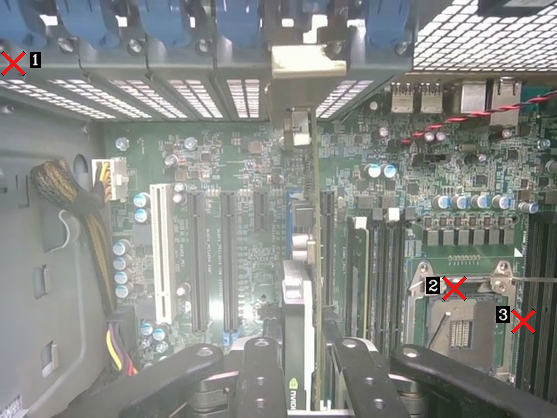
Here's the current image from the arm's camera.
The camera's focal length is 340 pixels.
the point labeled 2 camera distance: 23.0 cm
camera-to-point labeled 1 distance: 10.1 cm
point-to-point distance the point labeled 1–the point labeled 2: 25.5 cm
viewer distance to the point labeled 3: 23.6 cm
